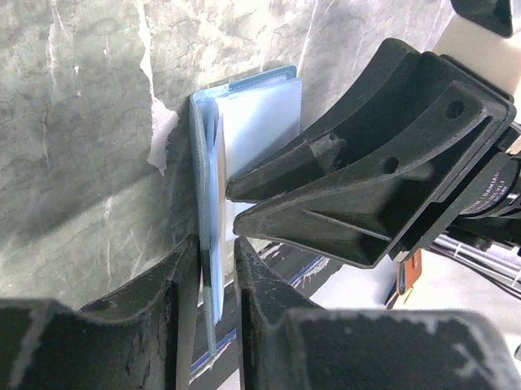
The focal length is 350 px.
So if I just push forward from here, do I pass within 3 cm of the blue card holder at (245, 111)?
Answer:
yep
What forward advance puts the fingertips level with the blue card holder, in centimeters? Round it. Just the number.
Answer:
8
